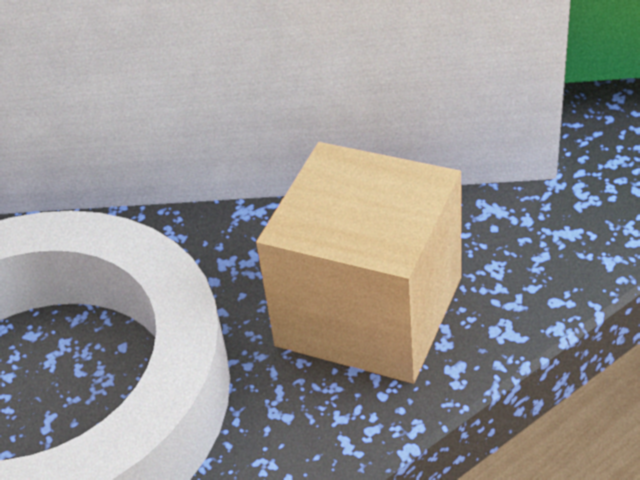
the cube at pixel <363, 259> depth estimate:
31 cm
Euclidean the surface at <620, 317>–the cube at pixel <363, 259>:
9 cm
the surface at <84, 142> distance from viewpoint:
38 cm
